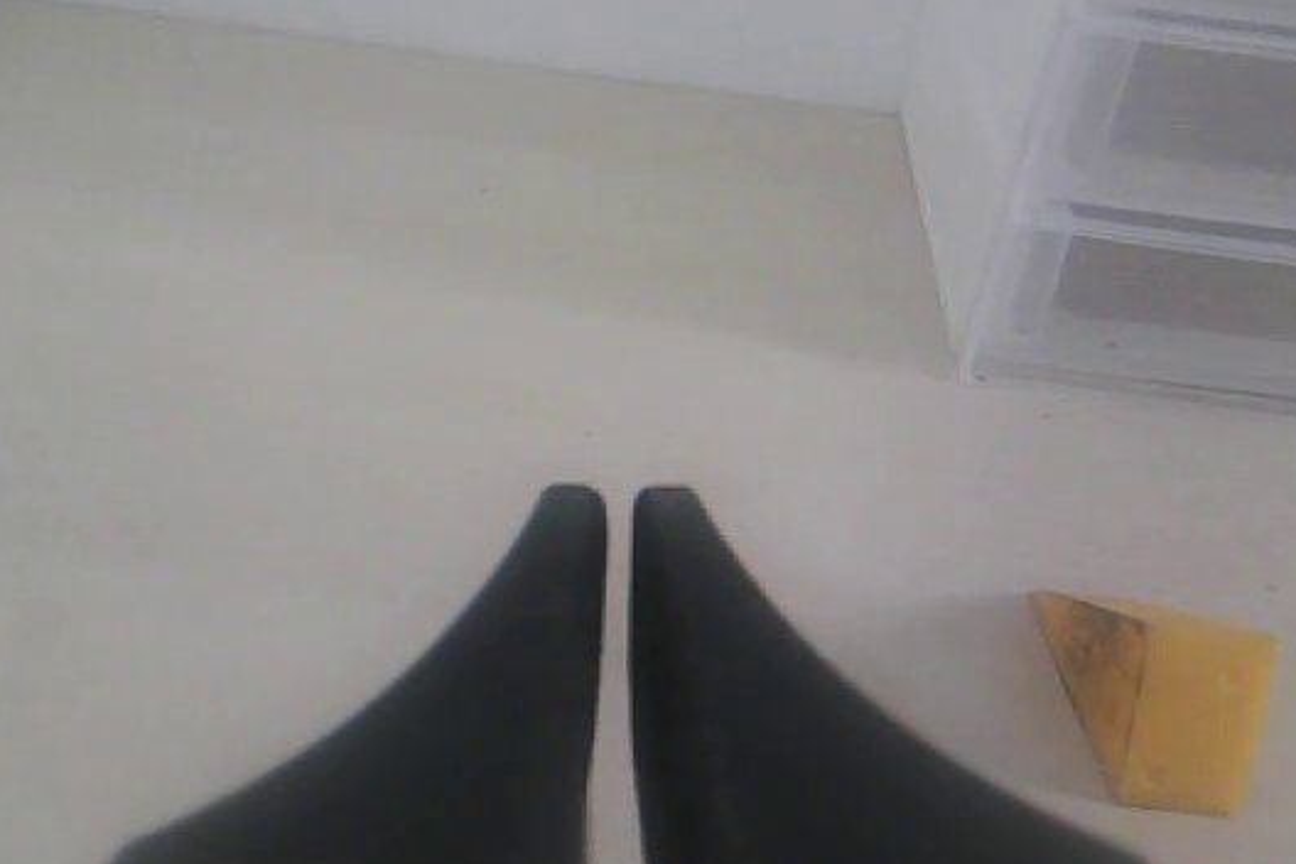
A gripper closing on the sponge needs an opening of about 5.2 cm.
